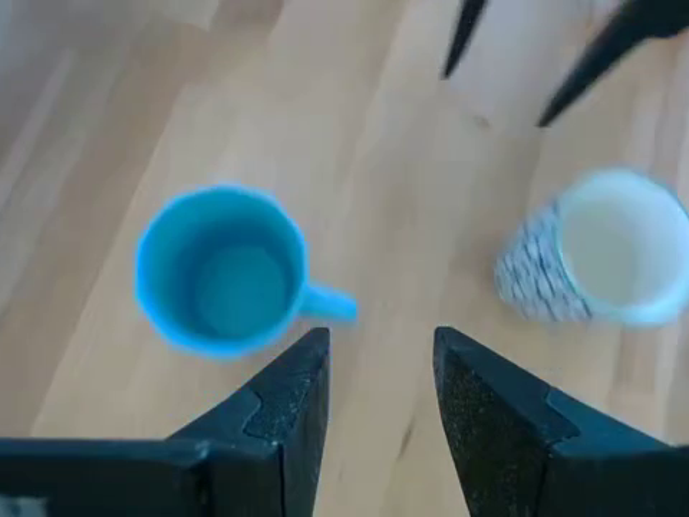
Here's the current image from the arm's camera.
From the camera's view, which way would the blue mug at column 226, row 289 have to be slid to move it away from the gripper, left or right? left
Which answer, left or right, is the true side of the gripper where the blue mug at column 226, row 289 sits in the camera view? left
